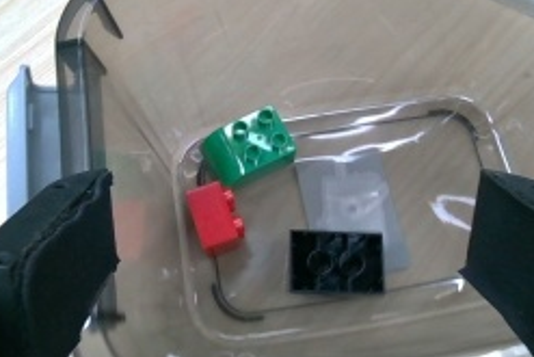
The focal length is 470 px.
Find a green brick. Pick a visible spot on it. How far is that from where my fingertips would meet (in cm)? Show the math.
Where the fingertips would meet: at (292, 204), depth ≈ 11.4 cm
Green brick: at (247, 148), depth ≈ 26.1 cm
Forward = object depth − fingertip depth = 26.1 − 11.4 = 14.7 cm
Right of the fingertips ≈ -1.2 cm
Down from the fingertips ≈ -2.1 cm
Straight-line distance = √(forward² + right² + down²) = √(14.7² + (-1.2)² + (-2.1)²) = 14.9 cm
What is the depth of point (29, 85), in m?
0.172
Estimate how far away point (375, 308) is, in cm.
25.5
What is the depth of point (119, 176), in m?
0.182
